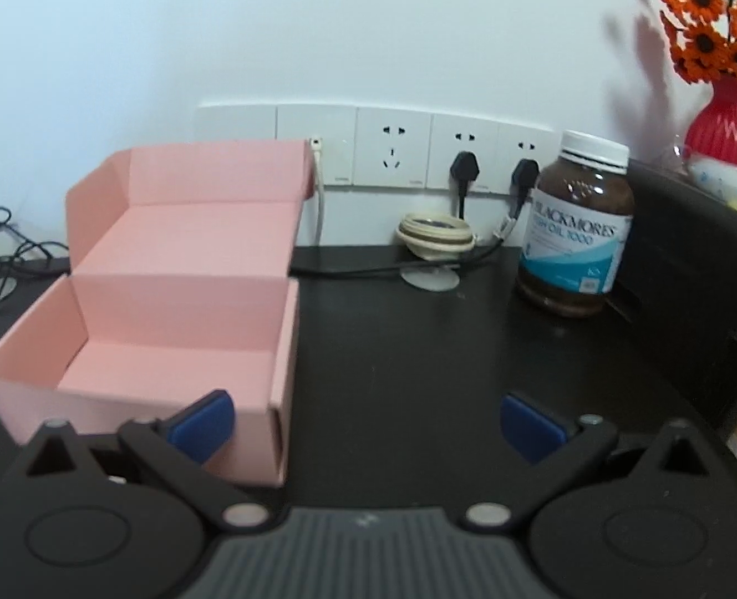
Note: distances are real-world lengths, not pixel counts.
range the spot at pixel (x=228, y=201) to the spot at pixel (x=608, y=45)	20.6 inches
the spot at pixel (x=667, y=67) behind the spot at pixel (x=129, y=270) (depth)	7.1 inches
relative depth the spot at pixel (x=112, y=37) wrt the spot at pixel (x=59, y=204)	-2.7 inches
